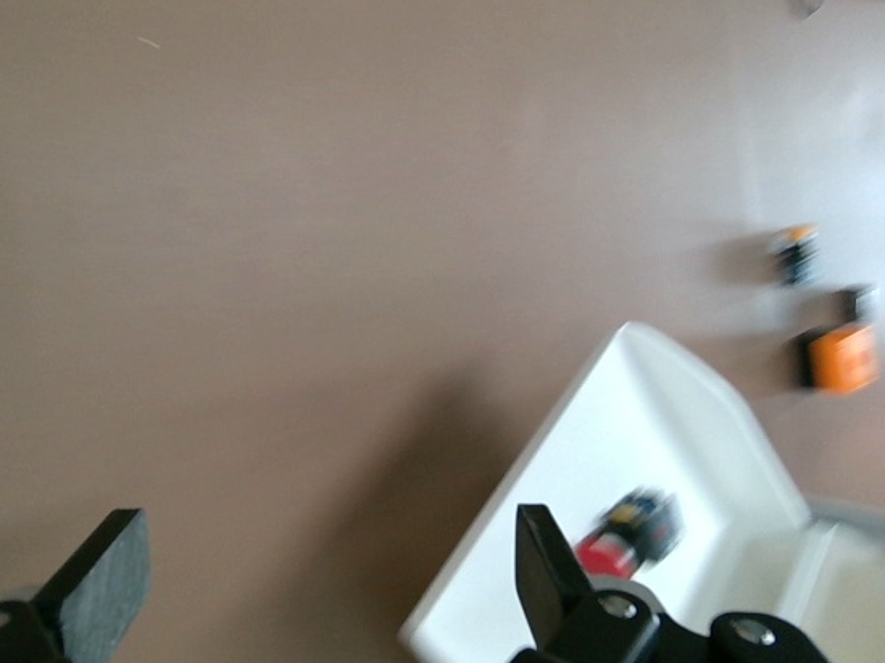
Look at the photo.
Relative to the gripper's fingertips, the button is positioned eighteen centimetres right, twelve centimetres down and twenty-four centimetres forward.
